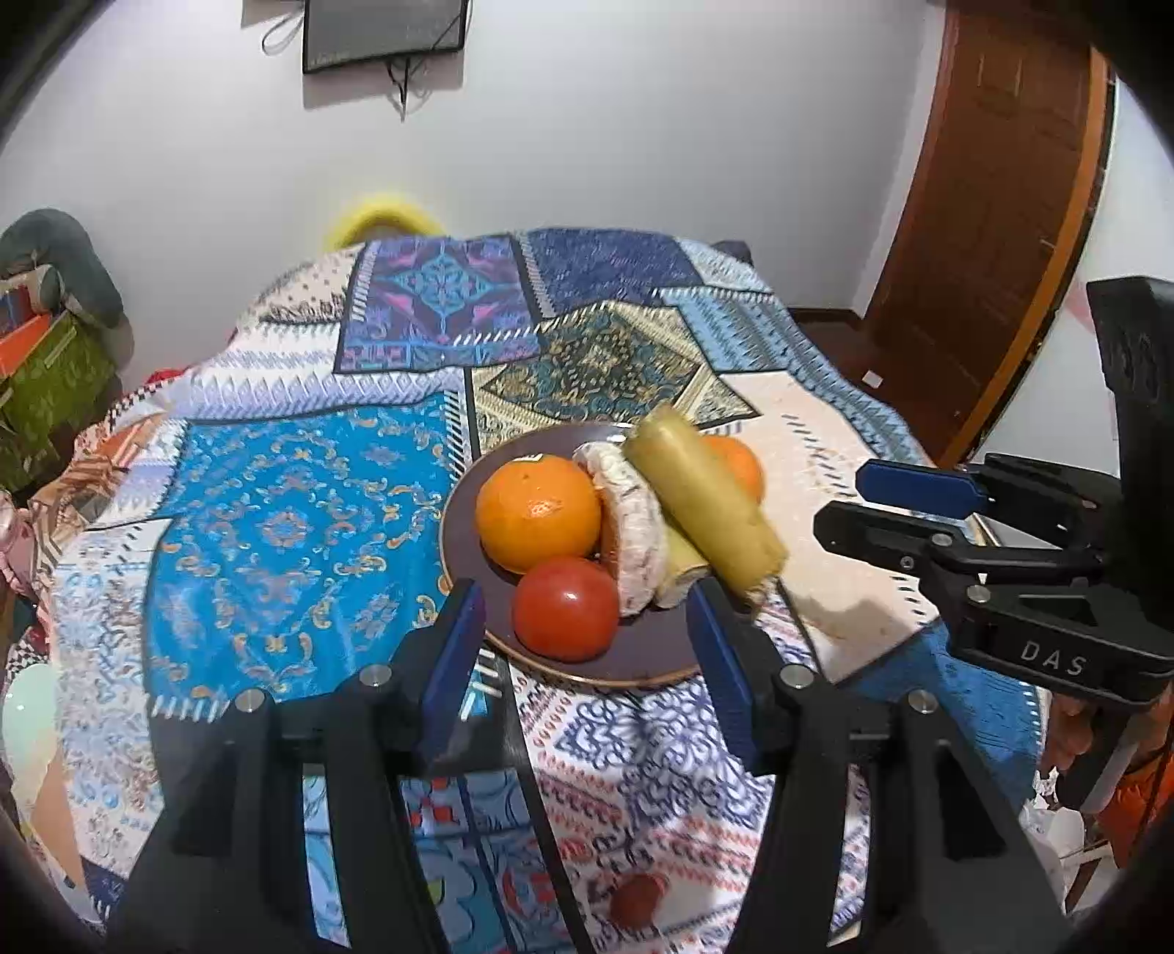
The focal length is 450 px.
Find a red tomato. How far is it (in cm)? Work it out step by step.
Location: (565, 607)
Edge pixels: (511, 610), (618, 610)
Apparent size = 618 - 511 = 107 px
True size ≈ 4.8 cm
Depth = focal length × true size / apparent size = 450 × 4.8 / 107 = 20.2 cm
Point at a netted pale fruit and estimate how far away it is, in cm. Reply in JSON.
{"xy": [632, 539], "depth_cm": 20.9}
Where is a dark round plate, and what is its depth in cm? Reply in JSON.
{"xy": [646, 649], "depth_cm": 21.4}
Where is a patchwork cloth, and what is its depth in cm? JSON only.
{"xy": [294, 514], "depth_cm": 24.7}
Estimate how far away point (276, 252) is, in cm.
91.0
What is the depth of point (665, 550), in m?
0.216
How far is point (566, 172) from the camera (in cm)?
108.5
